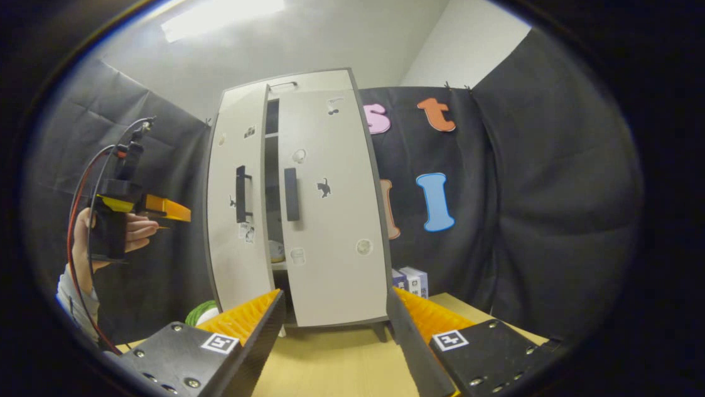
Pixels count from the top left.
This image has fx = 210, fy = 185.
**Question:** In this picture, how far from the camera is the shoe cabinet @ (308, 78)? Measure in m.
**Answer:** That's 0.627 metres.

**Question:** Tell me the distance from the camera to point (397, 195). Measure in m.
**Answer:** Approximately 0.933 metres.

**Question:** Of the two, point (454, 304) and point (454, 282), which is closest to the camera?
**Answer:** Point (454, 304), it seems.

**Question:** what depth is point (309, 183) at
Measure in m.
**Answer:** I'd say 0.514 metres.

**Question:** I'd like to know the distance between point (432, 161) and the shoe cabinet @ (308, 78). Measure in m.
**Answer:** approx 0.724 metres

